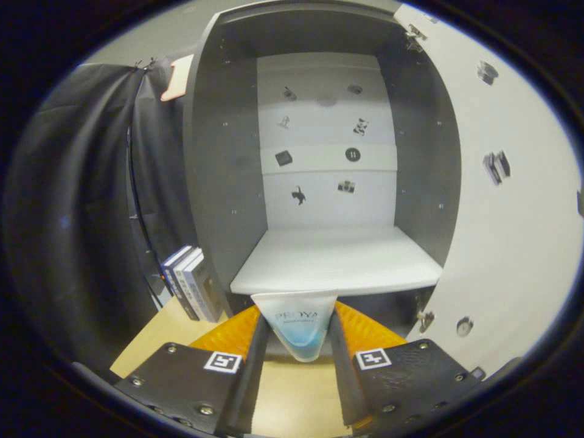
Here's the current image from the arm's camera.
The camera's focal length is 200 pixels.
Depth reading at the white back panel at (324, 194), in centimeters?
53.1
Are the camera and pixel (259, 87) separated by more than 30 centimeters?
yes
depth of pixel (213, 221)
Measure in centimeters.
26.4
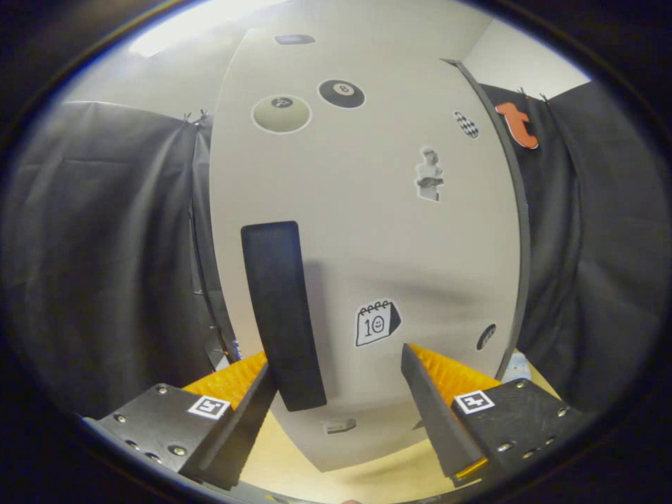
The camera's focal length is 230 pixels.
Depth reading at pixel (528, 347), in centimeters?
70.9
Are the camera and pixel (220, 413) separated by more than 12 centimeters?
no
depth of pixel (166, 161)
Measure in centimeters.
69.0
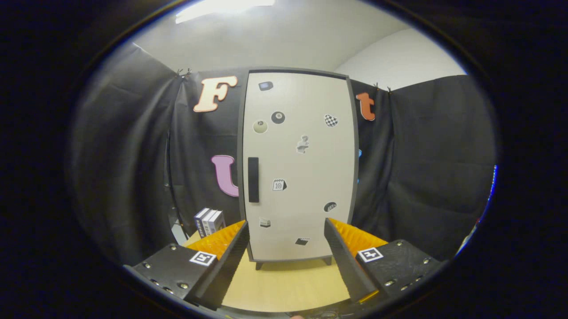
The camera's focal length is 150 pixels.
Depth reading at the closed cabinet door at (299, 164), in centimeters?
39.4
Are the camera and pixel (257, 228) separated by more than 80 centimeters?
no
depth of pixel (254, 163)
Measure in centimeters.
37.9
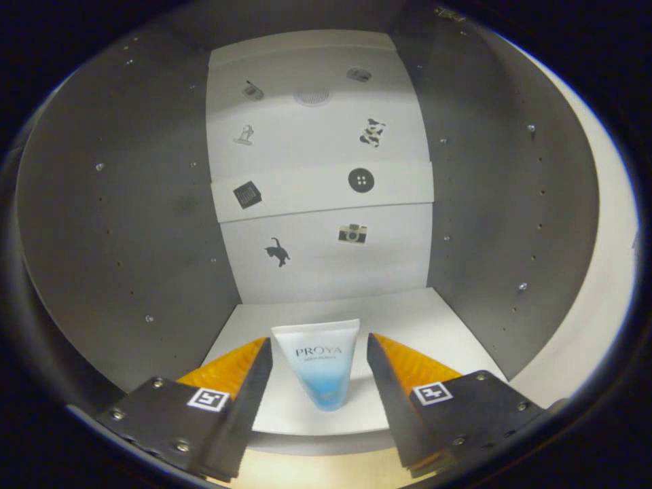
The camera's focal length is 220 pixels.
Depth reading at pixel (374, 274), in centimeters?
39.1
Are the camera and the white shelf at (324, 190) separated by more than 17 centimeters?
yes
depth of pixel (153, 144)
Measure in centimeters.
17.3
